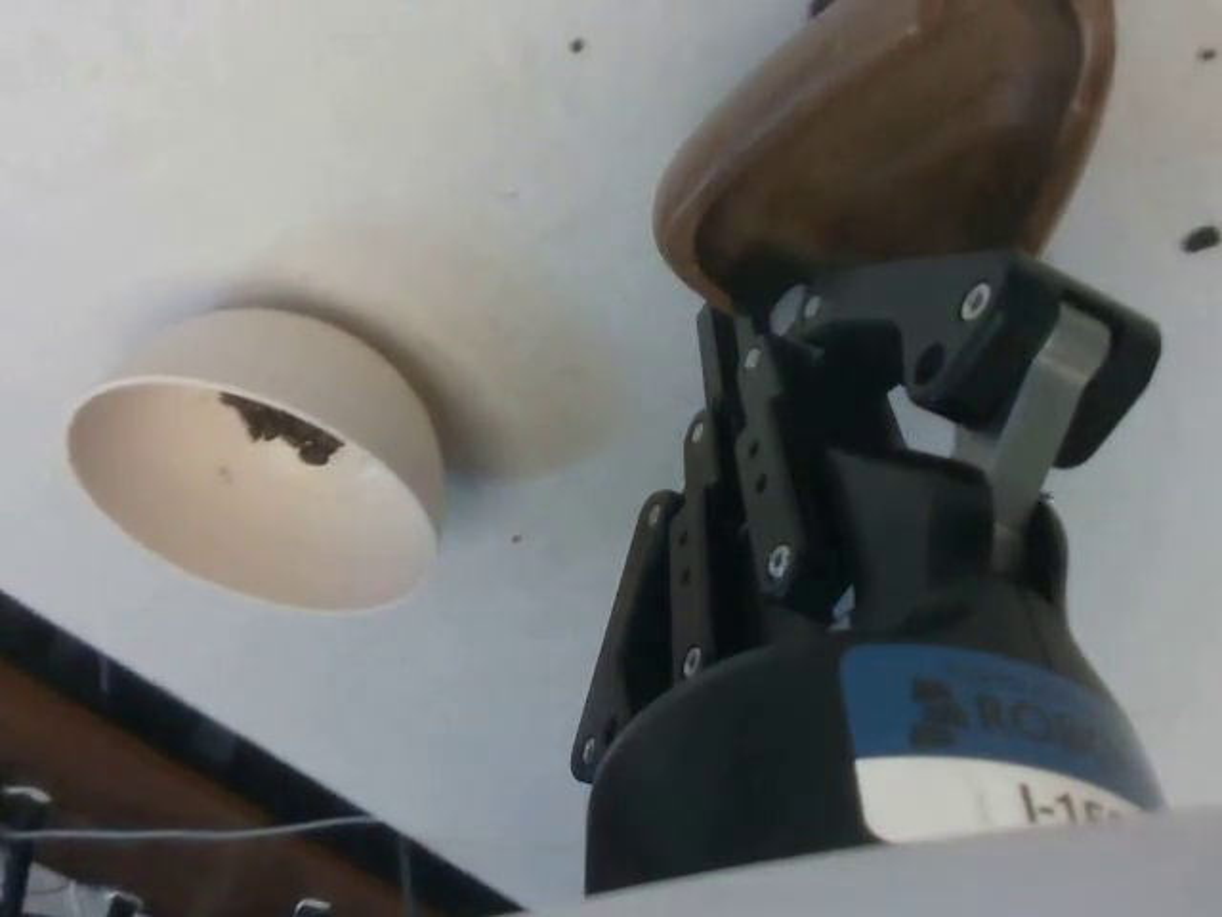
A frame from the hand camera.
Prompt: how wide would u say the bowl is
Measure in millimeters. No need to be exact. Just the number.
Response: 108

